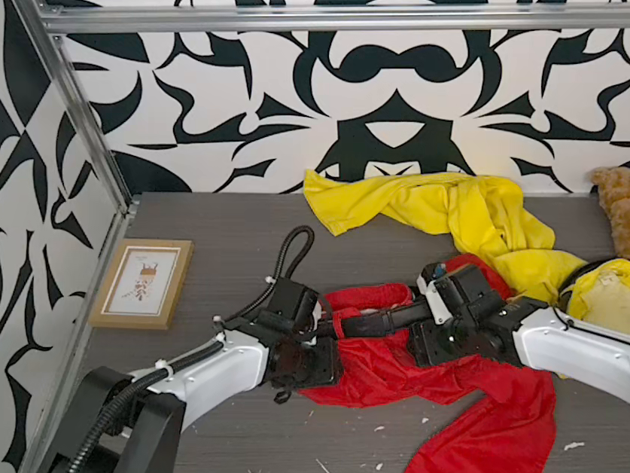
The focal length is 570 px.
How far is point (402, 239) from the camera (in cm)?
116.8
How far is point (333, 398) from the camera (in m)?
0.919
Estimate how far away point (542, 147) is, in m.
1.180
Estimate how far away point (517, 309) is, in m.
0.697
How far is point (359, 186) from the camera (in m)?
1.217
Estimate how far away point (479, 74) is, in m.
1.045
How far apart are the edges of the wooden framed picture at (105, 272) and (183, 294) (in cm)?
15.9
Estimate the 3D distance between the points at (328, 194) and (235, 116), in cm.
24.7
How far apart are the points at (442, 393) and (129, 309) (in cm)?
58.0
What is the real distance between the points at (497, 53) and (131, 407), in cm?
83.8
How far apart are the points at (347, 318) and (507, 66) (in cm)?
54.6
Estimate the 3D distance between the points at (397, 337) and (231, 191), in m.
0.550
